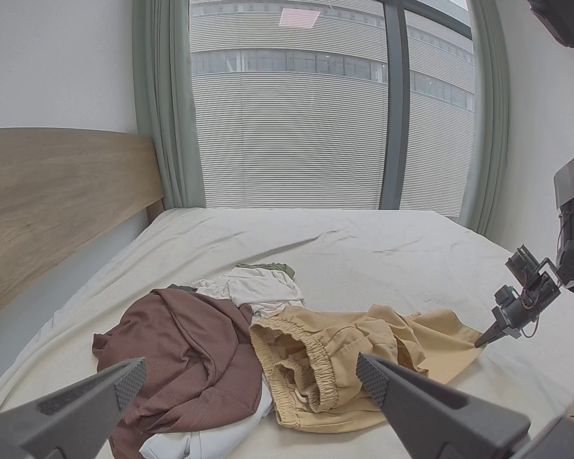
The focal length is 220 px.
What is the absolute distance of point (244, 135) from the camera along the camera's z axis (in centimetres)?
139.4

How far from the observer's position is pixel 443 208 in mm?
1705

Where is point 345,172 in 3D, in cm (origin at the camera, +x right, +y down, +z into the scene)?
(42.0, -40.5, 159.3)

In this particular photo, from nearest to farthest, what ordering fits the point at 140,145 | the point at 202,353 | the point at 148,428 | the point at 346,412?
the point at 148,428 → the point at 346,412 → the point at 202,353 → the point at 140,145

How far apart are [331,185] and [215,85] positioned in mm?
1027

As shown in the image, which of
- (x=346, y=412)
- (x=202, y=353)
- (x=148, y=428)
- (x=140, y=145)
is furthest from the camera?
(x=140, y=145)

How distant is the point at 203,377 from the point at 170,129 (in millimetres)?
1290

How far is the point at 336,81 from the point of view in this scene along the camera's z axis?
1393 mm

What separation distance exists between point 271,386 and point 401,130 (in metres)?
1.67

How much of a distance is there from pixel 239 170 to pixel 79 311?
1.24 m

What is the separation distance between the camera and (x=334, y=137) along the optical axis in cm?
150.6

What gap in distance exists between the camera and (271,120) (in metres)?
1.40

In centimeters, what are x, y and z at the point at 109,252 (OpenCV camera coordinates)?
(-70.0, 8.0, 71.0)

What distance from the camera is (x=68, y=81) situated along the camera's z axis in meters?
0.48

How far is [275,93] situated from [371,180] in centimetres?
90.9

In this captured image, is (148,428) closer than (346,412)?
Yes

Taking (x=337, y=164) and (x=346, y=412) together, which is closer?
(x=346, y=412)

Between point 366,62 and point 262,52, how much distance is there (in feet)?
2.38

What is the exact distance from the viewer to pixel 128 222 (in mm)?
913

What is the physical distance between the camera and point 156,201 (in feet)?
4.04

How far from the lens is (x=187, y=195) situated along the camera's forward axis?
1.30 m

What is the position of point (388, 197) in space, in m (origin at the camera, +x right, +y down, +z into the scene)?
(0.762, -0.241, 1.638)

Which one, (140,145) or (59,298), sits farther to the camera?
(140,145)
